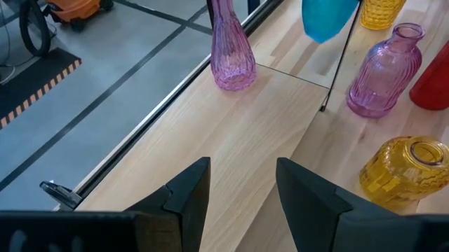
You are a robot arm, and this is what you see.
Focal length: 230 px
<question>What's the approach-axis offset to the tall pink vase seen at (233,62) from the fingertips, in cm? Answer in JSON.</question>
<answer>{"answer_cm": 23.3}</answer>
<question>Move the jaws to point at the tall pink vase seen at (233,62): how far each way, in cm? Answer in JSON. Count right and up as positive.</question>
<answer>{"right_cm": -0.1, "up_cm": 3.3}</answer>
